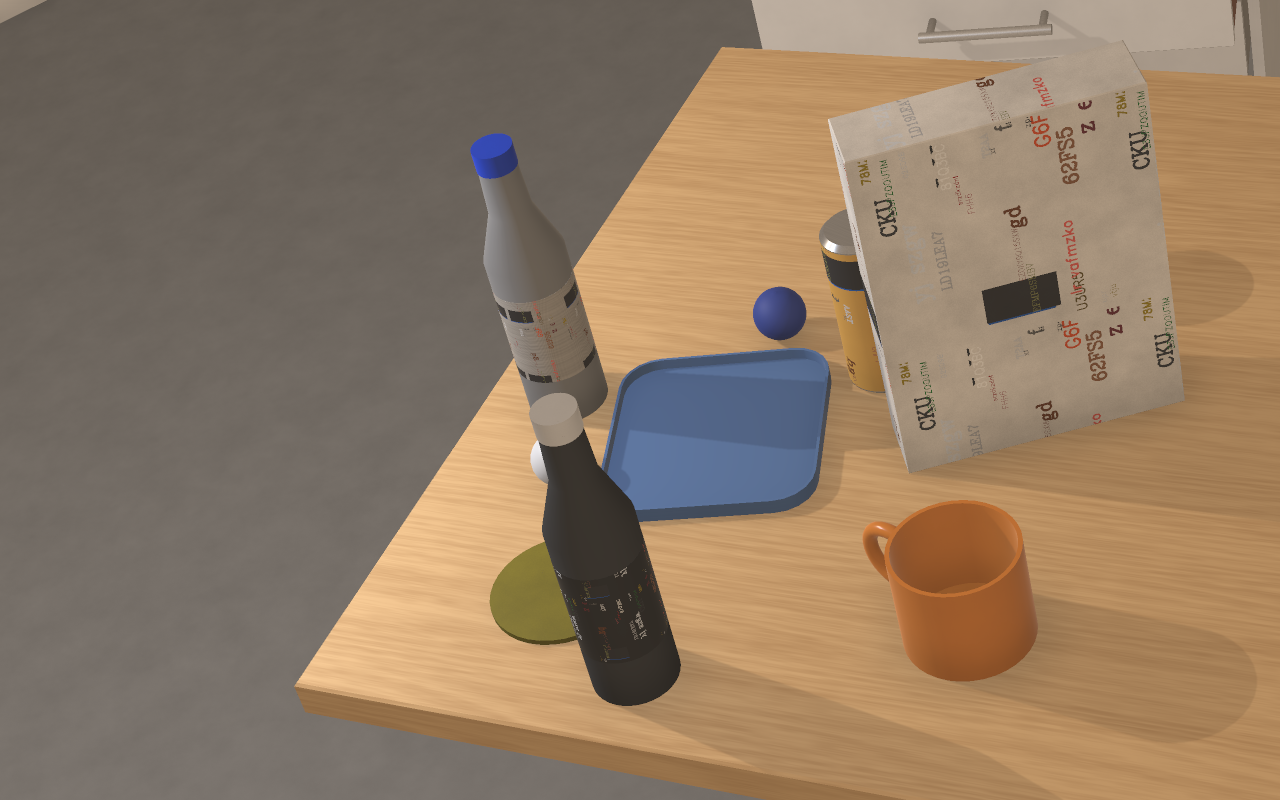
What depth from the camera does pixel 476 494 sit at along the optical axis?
1.928 metres

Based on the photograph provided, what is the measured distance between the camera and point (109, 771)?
276.6 cm

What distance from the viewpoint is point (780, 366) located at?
1.958m

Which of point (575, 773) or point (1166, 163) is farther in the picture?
point (575, 773)

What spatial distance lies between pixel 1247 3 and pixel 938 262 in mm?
1242

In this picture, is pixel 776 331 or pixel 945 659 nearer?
pixel 945 659

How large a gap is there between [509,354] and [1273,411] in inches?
57.96

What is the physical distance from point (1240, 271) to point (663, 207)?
0.475 meters

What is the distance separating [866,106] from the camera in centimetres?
219.6

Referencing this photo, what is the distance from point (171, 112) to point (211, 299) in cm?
48.3

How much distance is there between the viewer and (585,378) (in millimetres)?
1951

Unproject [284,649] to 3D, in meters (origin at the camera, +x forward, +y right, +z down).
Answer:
(2.851, -0.380, 0.267)

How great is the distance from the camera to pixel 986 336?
1.778 m

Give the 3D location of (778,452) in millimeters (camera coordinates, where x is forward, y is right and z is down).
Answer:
(1885, 98, 37)

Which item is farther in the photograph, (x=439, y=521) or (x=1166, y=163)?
(x=1166, y=163)

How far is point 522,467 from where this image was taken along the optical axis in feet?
6.364

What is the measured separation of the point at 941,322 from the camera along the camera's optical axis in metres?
1.765
